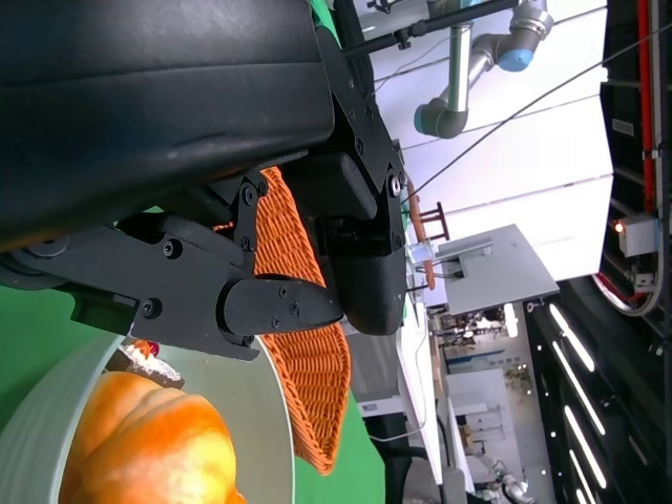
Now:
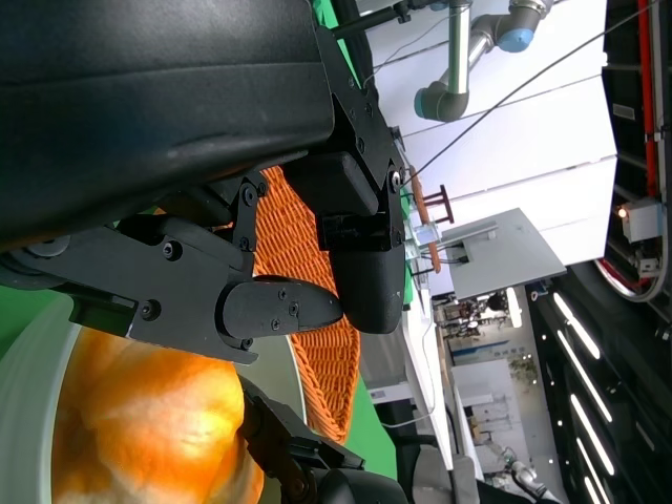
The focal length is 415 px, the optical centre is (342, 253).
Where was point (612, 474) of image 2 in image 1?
[604, 487]
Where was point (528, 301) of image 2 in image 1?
[524, 312]
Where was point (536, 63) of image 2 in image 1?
[535, 82]
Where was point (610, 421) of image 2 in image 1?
[603, 434]
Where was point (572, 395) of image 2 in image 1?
[566, 406]
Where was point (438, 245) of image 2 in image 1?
[433, 260]
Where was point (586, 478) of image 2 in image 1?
[578, 490]
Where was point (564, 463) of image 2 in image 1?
[556, 474]
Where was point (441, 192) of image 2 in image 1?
[438, 209]
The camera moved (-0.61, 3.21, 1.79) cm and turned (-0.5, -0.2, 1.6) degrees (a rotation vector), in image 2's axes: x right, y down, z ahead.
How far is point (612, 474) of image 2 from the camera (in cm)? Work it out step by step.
Match in image 1: (604, 487)
Lens distortion: small
Without the rotation = (604, 487) rotated by (0.5, 0.2, -1.6) degrees = (611, 475)
Parallax in x = 611 - 612 = -1 px, too small to triangulate
Estimated depth ≈ 505.9 cm
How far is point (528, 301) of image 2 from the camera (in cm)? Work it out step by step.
Match in image 1: (524, 312)
Lens distortion: small
Without the rotation = (524, 312) rotated by (0.5, 0.2, -1.6) degrees = (527, 303)
Parallax in y = 303 - 301 = 2 px, too small to triangulate
Estimated depth ≈ 522.1 cm
